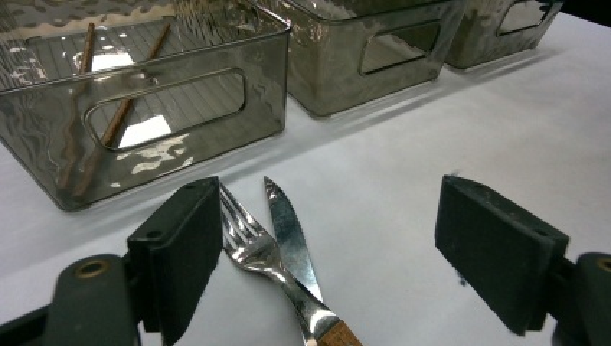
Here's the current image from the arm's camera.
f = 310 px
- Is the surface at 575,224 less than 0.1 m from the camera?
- No.
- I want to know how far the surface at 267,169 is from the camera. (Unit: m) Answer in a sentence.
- In this image, the depth of the surface at 267,169 is roughly 0.209 m.
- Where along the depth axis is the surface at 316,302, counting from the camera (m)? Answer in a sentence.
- The surface at 316,302 appears at a camera distance of 0.135 m.
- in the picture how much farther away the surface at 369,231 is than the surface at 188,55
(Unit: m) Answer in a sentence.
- Compared with the surface at 188,55, the surface at 369,231 is farther from the lens by 0.024 m.
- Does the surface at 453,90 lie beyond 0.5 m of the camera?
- No.
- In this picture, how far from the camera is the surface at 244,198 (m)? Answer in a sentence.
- The range from the camera to the surface at 244,198 is 0.191 m.
